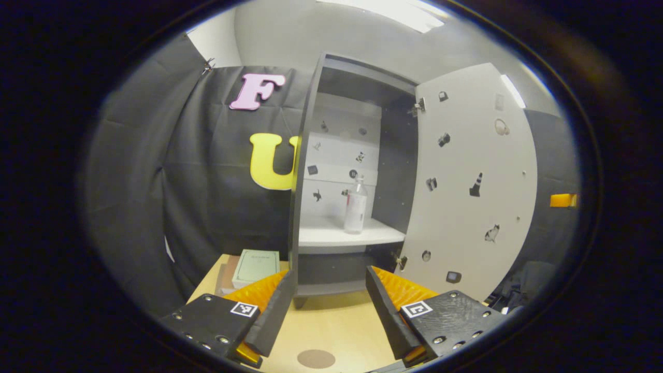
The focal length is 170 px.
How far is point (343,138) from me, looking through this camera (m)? 0.702 m
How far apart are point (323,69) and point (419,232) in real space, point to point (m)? 0.665 m
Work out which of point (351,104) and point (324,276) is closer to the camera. point (324,276)
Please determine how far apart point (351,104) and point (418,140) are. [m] 0.406 m
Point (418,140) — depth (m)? 0.478 m
